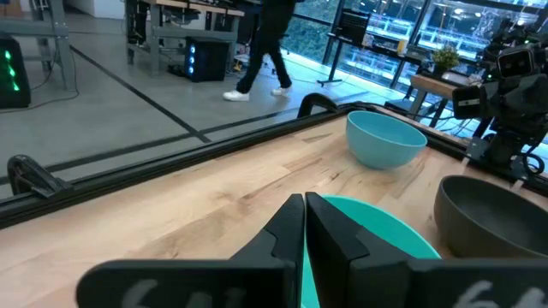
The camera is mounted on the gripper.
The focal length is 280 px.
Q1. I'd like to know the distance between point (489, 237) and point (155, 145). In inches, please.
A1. 81.1

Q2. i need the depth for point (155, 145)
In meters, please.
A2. 2.010

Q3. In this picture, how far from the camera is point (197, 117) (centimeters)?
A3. 255.7

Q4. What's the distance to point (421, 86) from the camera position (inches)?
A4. 67.6

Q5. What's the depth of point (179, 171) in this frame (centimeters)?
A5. 39.2

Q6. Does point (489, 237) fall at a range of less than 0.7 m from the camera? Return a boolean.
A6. true

